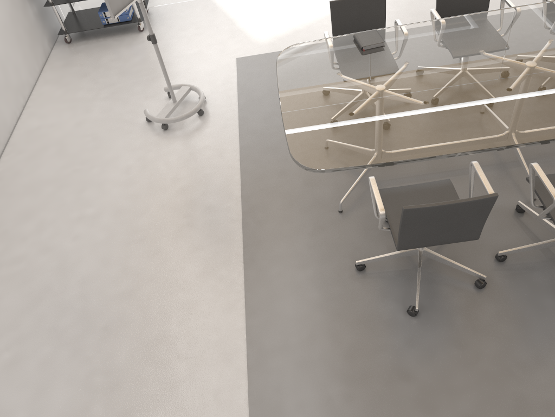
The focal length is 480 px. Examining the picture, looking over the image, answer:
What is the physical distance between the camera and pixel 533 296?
2.64 metres

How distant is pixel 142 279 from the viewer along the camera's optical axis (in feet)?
10.1

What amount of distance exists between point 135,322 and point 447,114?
2164 mm

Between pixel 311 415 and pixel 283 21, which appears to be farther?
pixel 283 21

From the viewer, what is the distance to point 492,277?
9.03 ft

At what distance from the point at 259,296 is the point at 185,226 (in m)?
0.81

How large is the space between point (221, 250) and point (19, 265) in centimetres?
141

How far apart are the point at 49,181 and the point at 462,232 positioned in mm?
3138

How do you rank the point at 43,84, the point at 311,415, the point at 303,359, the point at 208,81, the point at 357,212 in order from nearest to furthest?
the point at 311,415, the point at 303,359, the point at 357,212, the point at 208,81, the point at 43,84

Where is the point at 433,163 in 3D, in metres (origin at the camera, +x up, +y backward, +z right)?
(0.32, -3.43, 1.11)

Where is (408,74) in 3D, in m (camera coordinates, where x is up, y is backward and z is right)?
(0.83, -2.96, 0.81)

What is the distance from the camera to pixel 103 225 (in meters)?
3.45

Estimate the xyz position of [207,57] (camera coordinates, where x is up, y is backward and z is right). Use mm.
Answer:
(1517, -4848, -708)

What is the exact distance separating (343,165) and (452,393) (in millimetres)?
1246

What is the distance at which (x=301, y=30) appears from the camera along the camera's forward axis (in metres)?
4.98

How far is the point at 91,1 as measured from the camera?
5.73 m

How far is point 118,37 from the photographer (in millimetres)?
5406

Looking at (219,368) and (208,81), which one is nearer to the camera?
(219,368)

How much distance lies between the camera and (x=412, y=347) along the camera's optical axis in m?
2.54

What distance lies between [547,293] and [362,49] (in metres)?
1.86

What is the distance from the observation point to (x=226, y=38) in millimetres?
5071

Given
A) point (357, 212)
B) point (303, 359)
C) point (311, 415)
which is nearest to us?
point (311, 415)

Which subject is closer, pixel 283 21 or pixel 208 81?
pixel 208 81
